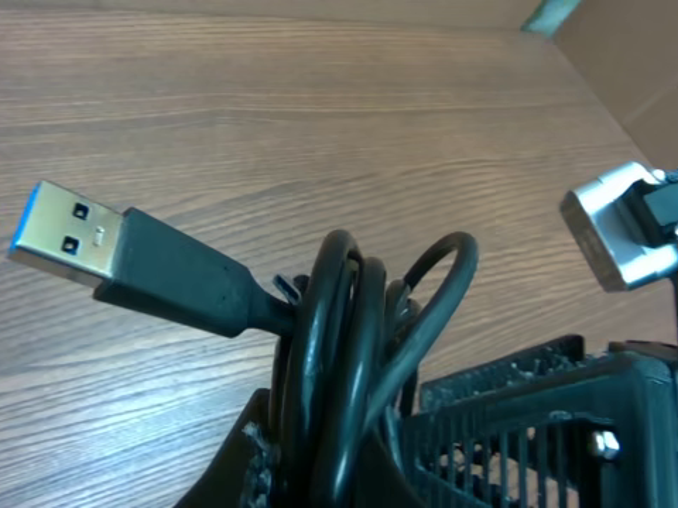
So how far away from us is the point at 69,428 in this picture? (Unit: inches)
11.4
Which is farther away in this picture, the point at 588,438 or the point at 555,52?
point at 555,52
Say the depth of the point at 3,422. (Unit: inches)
10.9
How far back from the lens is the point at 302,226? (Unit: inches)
17.1
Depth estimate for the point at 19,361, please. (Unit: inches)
11.7
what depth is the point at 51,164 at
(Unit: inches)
14.7
